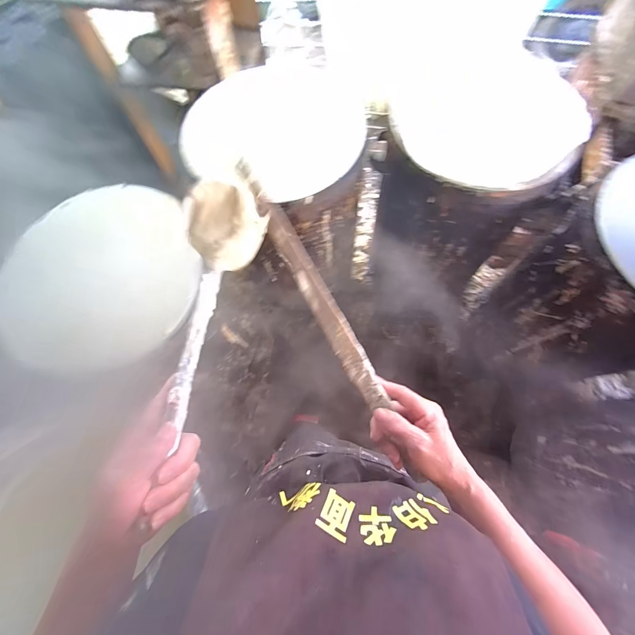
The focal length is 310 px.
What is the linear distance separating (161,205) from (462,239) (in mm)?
660

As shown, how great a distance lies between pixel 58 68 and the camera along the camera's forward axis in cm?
90.0

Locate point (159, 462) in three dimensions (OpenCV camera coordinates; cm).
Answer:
(-14.2, 12.9, 28.3)

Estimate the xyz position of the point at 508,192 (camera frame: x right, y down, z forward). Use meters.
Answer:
(0.361, -0.237, 0.568)

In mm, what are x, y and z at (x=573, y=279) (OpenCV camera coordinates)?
(520, -79, 610)

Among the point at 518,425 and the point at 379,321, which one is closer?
the point at 518,425

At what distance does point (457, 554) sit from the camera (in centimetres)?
23.7

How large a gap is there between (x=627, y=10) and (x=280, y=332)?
4.450 ft

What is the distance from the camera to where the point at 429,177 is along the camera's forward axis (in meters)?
0.62

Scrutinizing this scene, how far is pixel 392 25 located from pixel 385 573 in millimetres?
2049

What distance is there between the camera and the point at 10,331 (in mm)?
643

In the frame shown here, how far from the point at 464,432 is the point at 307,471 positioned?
3.466 ft

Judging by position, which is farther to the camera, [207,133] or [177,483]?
[207,133]

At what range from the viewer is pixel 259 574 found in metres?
0.22

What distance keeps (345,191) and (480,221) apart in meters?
0.30

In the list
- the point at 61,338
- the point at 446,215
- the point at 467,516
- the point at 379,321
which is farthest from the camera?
the point at 379,321

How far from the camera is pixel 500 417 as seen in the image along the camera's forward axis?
1044mm

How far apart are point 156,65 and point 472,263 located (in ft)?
3.72

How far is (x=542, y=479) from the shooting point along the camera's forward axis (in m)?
0.80

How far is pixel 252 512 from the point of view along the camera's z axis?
0.28 m

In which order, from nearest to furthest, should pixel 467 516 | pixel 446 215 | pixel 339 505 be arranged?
pixel 339 505, pixel 467 516, pixel 446 215

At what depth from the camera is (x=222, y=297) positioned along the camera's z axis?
669 millimetres

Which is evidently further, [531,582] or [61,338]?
[61,338]
